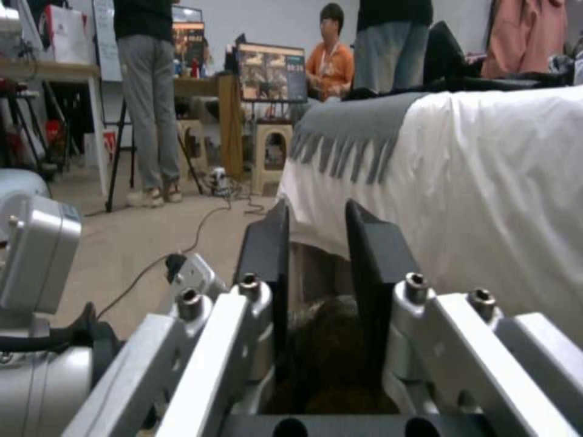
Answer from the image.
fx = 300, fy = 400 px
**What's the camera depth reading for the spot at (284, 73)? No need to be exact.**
2.3 meters

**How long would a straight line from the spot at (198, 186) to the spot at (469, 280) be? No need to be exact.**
2.1 meters

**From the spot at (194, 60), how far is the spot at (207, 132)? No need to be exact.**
0.5 meters

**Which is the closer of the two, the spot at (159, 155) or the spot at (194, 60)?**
the spot at (159, 155)

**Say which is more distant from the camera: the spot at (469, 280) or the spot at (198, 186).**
the spot at (198, 186)

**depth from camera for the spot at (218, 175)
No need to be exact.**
2.3 meters

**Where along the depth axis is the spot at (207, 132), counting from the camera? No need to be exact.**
3.2 meters

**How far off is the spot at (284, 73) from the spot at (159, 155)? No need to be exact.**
1.0 meters

